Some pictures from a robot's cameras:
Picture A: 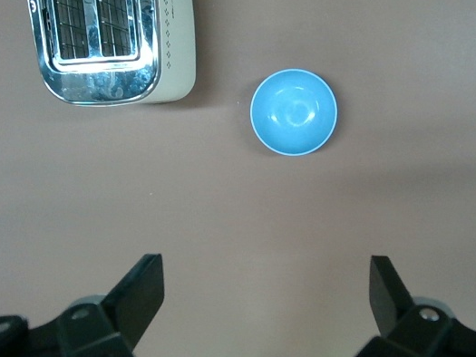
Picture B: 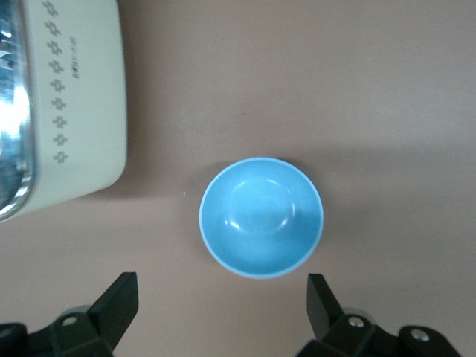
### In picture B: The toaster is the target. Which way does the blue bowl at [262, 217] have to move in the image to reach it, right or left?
left

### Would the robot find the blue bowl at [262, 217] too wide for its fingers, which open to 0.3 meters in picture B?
nope

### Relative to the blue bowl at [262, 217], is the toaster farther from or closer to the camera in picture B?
closer

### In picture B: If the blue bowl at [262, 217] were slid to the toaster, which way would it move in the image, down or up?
up

